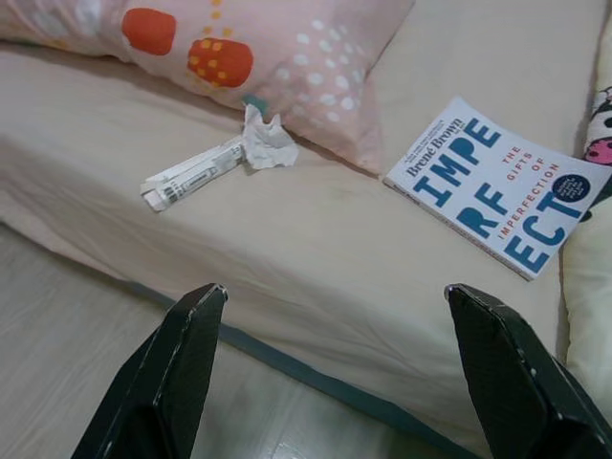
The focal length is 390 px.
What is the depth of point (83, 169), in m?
0.439
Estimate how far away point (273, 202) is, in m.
0.444
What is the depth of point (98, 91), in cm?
49.4
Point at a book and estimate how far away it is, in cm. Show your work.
Position in the image: (499, 185)
Opposite edges: (427, 128), (574, 227)
Size in the image = sqrt((574 - 427)^2 + (227 - 128)^2) = 177 px
Real size ≈ 20.3 cm
Distance = focal length * real size / size in the image = 390 * 20.3 / 177 = 44.7 cm
